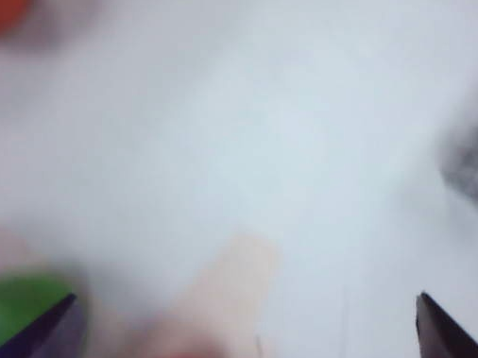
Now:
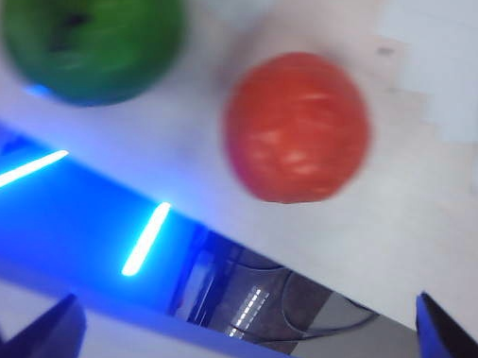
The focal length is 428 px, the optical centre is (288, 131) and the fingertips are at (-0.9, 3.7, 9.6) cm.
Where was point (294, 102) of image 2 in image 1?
out of view
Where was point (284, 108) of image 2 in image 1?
out of view
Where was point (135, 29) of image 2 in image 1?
out of view
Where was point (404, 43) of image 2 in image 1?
[277, 337]
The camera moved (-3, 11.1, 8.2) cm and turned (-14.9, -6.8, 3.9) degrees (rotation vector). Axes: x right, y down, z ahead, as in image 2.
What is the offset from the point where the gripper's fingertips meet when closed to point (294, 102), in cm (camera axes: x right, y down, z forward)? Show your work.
In image 1: out of view, so can't triangulate
Depth ≈ 19.2 cm
Right of the camera = (x - centre x) * depth / focal length = (294 - 288) * 19.2 / 428 = 0.3 cm
Down from the camera = (y - centre y) * depth / focal length = (102 - 131) * 19.2 / 428 = -1.3 cm
From the fingertips = (right, down, depth) - fingertips = (0.3, -1.3, 19.2) - (-0.9, 3.7, 9.6) = (1.2, -5.0, 9.6) cm
Between the fingers? no
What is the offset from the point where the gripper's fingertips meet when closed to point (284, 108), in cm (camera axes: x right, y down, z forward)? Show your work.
In image 1: out of view, so can't triangulate
Depth ≈ 19.3 cm
Right of the camera = (x - centre x) * depth / focal length = (284 - 288) * 19.3 / 428 = -0.2 cm
Down from the camera = (y - centre y) * depth / focal length = (108 - 131) * 19.3 / 428 = -1.0 cm
From the fingertips = (right, down, depth) - fingertips = (-0.2, -1.0, 19.3) - (-0.9, 3.7, 9.6) = (0.7, -4.7, 9.7) cm
Between the fingers? no
